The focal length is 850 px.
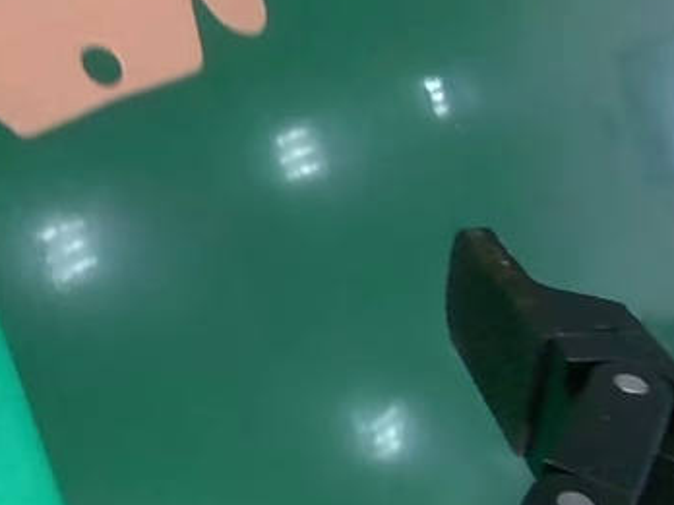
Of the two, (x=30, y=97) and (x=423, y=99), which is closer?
(x=30, y=97)

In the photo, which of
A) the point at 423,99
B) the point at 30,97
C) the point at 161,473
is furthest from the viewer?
the point at 423,99

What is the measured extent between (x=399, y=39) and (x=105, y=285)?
436 mm

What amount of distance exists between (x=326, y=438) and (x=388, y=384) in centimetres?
10.1

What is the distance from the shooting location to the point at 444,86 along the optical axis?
0.884 m

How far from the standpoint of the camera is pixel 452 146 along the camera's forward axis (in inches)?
34.92

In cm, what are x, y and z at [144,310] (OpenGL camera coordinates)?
(-12.0, -3.6, -51.6)

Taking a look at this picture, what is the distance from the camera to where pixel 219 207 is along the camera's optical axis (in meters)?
0.582

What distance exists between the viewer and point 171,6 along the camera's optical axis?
1.544ft

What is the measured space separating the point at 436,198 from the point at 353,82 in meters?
0.163

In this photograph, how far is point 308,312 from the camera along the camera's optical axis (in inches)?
25.91

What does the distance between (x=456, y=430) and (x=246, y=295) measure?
0.324m

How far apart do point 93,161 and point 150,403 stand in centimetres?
15.3

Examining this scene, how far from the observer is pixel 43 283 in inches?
17.80

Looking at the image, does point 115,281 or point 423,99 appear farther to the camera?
point 423,99

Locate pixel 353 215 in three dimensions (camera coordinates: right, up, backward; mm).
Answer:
(11, 31, -722)

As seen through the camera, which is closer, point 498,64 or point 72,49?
point 72,49

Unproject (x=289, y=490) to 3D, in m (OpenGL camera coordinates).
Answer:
(-0.036, -0.172, -0.621)

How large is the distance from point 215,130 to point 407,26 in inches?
12.40

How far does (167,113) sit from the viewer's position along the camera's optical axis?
0.547 m

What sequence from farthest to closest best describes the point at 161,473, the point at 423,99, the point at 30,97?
1. the point at 423,99
2. the point at 161,473
3. the point at 30,97

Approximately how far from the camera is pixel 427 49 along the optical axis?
85.7 centimetres

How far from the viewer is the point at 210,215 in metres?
0.574
